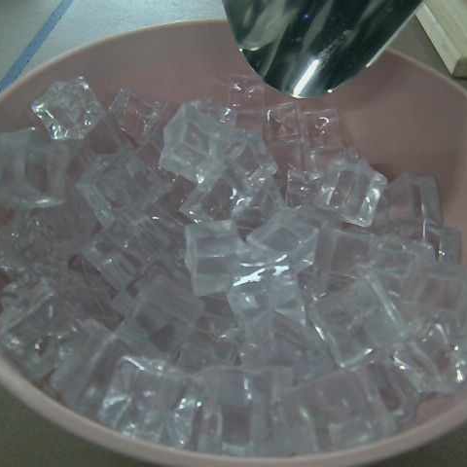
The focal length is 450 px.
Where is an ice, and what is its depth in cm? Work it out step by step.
Location: (27, 164)
Edge pixels: (20, 208), (33, 129)
Size in pixels = sqrt((33 - 20)^2 + (208 - 129)^2) = 80 px
Physical size: about 3.0 cm
Depth = focal length * physical size / size in pixels = 450 * 3.0 / 80 = 16.9 cm
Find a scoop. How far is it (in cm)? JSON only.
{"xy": [306, 46], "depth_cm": 18.7}
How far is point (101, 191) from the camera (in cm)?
18.8
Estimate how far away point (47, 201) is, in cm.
17.2
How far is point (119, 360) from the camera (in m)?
0.127
